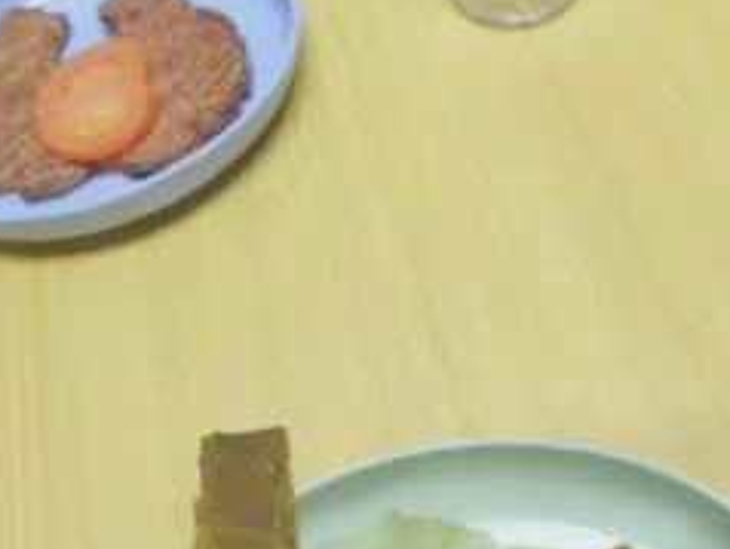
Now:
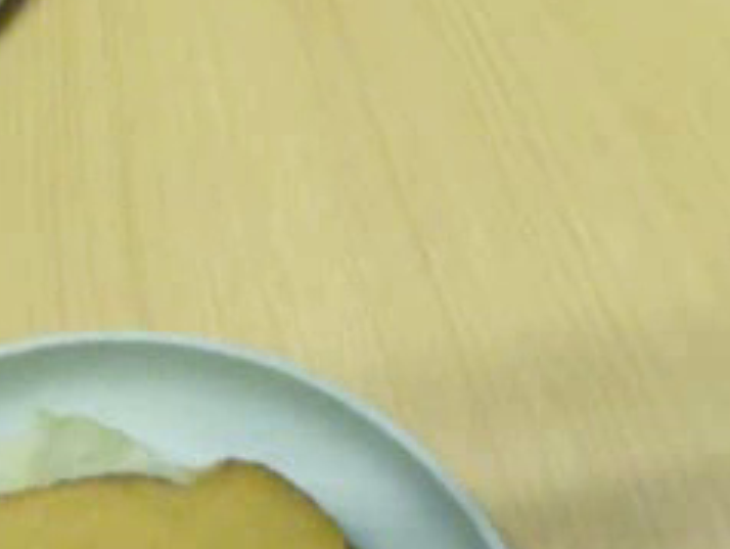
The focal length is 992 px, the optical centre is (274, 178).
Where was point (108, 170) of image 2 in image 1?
[408, 285]
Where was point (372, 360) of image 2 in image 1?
[671, 452]
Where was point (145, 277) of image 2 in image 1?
[465, 384]
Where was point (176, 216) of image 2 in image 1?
[482, 329]
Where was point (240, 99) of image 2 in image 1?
[518, 223]
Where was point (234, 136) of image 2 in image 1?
[520, 257]
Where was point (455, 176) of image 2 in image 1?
[713, 295]
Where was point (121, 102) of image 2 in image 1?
[406, 221]
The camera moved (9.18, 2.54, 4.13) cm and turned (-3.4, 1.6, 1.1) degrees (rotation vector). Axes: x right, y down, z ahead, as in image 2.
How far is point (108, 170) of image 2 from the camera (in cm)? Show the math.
Same point in image 1: (408, 285)
Lens distortion: too large to triangulate
Depth by eye ≈ 31.2 cm
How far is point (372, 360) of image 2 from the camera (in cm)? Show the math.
Same point in image 1: (671, 452)
Lens distortion: too large to triangulate
Depth by eye ≈ 24.4 cm
